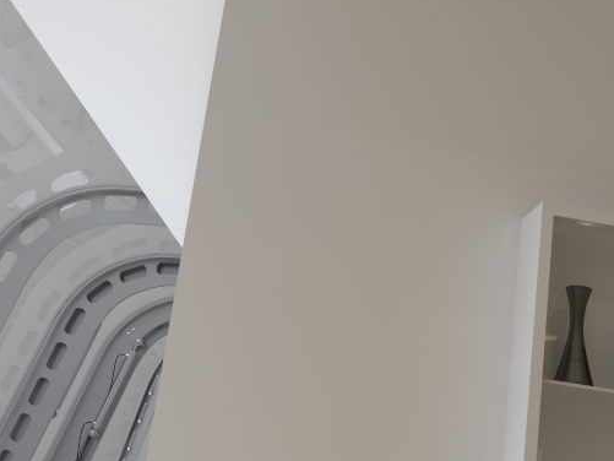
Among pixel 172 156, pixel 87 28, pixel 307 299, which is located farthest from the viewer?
pixel 172 156

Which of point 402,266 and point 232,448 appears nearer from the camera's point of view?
point 232,448

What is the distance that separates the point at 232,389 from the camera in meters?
2.72

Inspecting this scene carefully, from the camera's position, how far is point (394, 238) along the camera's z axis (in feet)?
9.47

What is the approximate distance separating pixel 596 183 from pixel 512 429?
756 millimetres

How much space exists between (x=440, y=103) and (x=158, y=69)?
1719mm

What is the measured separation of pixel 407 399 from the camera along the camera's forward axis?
9.08 ft

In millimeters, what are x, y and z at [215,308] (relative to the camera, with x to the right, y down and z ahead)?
(-233, 198, 2768)

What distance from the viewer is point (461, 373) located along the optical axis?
2806 mm

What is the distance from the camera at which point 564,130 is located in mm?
3044

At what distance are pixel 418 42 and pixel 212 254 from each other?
33.4 inches

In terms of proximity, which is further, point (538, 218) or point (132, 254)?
point (132, 254)

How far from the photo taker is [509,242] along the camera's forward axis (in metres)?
2.93

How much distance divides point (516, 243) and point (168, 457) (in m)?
1.08

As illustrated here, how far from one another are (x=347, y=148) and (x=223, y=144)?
0.33m

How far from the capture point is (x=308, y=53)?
118 inches

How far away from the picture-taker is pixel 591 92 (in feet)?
10.1

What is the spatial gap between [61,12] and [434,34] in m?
1.62

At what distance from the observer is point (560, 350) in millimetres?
2684

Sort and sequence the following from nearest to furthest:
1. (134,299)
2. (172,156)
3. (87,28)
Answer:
(87,28), (172,156), (134,299)

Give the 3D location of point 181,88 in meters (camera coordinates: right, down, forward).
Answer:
(-0.52, -0.59, 4.56)

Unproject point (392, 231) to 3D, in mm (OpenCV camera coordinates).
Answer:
(229, 2, 2891)
